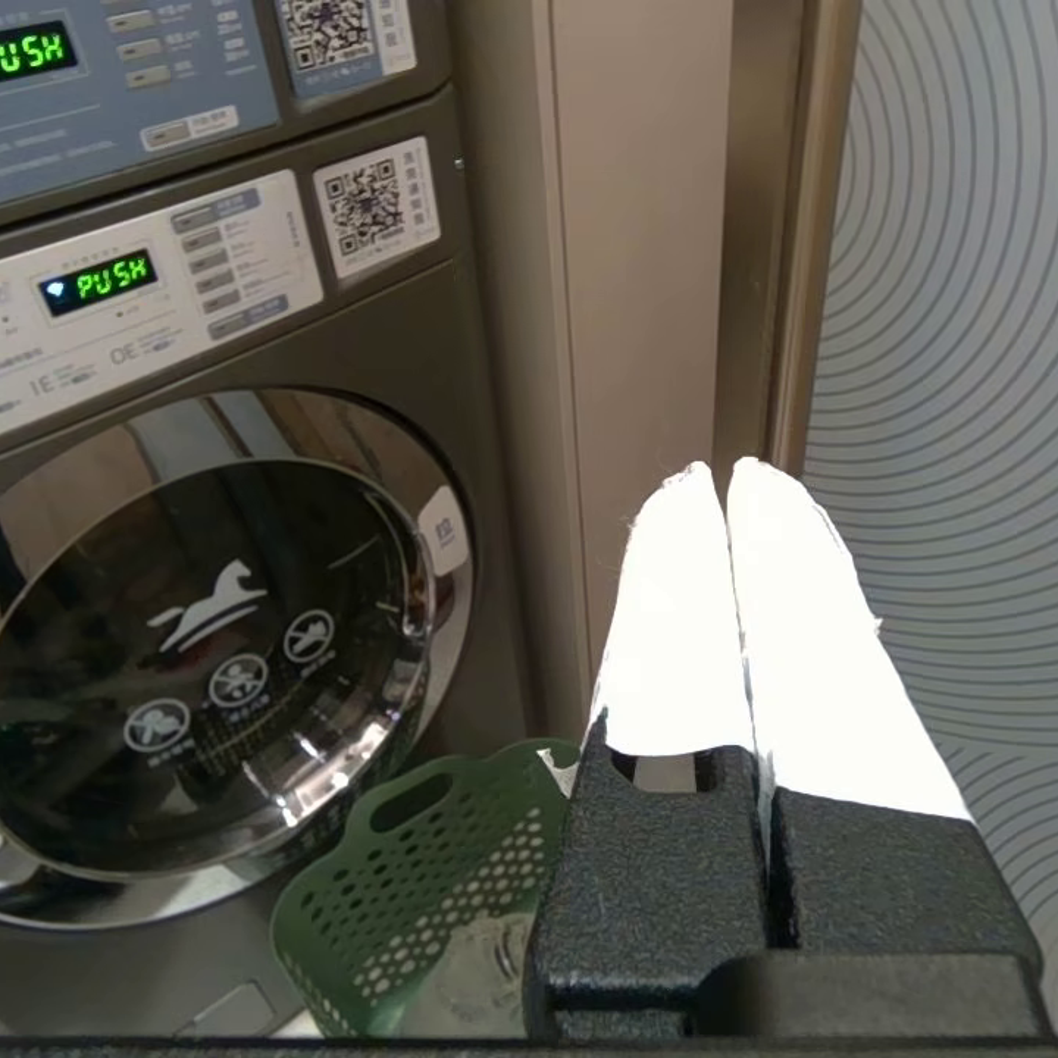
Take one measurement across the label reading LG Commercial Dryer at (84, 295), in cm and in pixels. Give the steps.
Actual span ≈ 9.9 cm
Endpoints: (67, 239), (113, 388)
Span in pixels = sqrt((113 - 67)^2 + (388 - 239)^2) = 156 px
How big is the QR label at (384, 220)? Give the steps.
Actual span ≈ 7.8 cm
Endpoints: (364, 156), (397, 257)
Span in pixels = sqrt((397 - 364)^2 + (257 - 156)^2) = 106 px
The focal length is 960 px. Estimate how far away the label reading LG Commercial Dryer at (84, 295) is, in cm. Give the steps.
Distance from the camera = focal length * actual span / span in pixels = 960 * 9.9 / 156 = 60.9 cm
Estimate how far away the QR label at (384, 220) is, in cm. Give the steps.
Distance from the camera = focal length * actual span / span in pixels = 960 * 7.8 / 106 = 70.6 cm
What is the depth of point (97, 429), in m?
0.651
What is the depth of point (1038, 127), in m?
0.441
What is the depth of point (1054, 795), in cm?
63.5
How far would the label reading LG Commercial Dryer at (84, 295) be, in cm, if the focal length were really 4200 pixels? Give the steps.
Distance from the camera = focal length * actual span / span in pixels = 4200 * 9.9 / 156 = 266.5 cm
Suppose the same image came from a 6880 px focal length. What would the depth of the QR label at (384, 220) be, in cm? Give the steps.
Distance from the camera = focal length * actual span / span in pixels = 6880 * 7.8 / 106 = 506.3 cm
